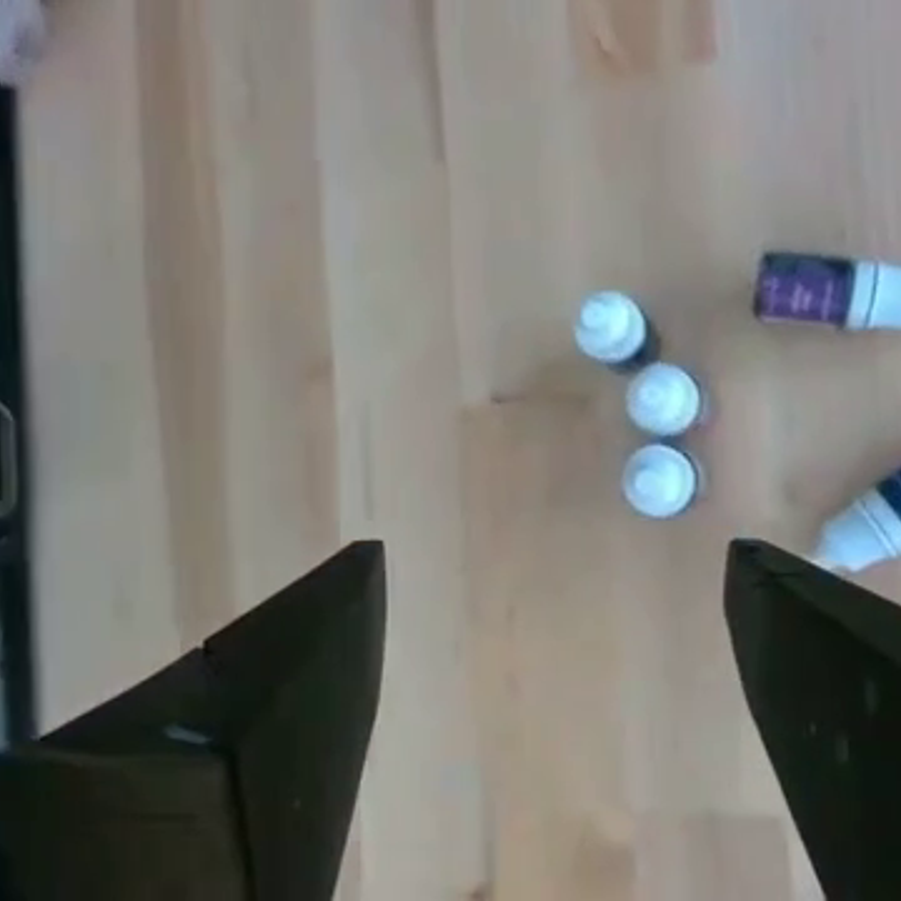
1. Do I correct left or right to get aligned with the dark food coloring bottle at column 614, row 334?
right
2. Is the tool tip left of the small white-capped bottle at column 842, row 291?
yes
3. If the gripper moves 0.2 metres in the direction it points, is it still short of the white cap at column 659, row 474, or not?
no
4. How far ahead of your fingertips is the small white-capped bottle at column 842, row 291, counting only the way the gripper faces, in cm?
about 11.1 centimetres
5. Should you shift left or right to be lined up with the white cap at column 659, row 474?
right
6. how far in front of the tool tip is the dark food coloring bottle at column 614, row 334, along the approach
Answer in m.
about 0.104 metres
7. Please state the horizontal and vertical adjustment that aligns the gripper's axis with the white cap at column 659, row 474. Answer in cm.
3.0 centimetres to the right, 2.2 centimetres down
